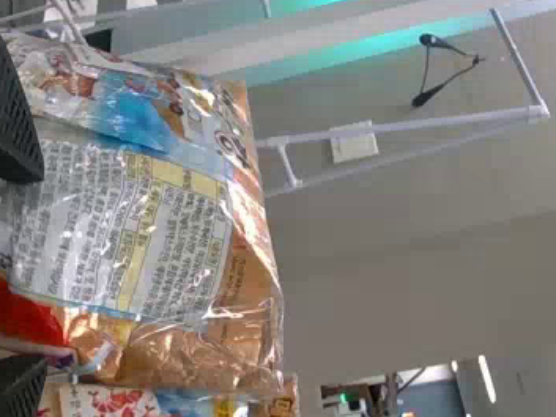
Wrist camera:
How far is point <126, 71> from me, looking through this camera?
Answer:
9.8 in
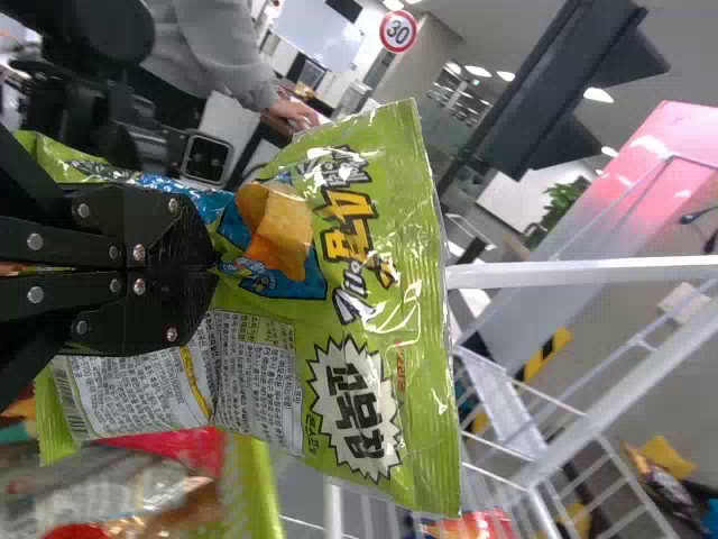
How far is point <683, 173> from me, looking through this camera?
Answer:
65.0 in
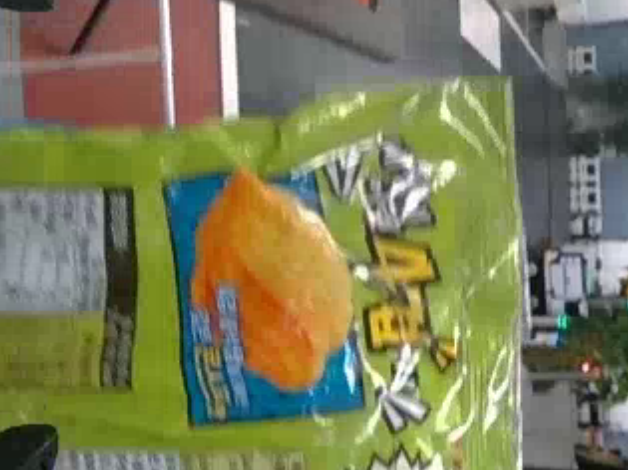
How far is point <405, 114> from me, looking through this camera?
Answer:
8.9 in
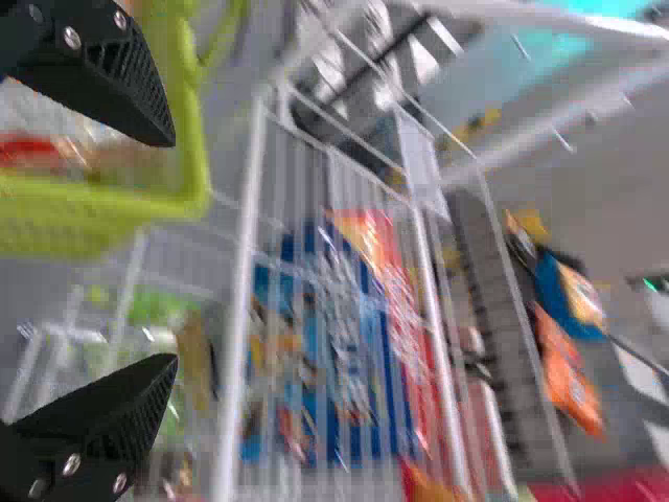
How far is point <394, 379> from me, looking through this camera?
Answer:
16.5 in
